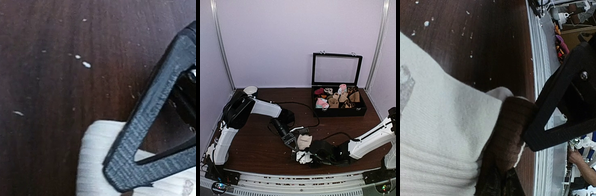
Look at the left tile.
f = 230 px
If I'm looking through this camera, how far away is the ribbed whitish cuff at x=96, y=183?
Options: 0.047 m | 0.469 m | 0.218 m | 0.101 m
0.101 m
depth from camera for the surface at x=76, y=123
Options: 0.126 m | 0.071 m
0.126 m
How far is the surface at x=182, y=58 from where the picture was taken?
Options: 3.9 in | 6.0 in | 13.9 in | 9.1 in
3.9 in
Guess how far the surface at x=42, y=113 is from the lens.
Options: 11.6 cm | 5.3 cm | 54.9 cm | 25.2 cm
11.6 cm
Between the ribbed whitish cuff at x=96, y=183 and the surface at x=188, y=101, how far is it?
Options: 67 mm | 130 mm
67 mm
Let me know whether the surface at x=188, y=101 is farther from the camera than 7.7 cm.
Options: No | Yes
Yes
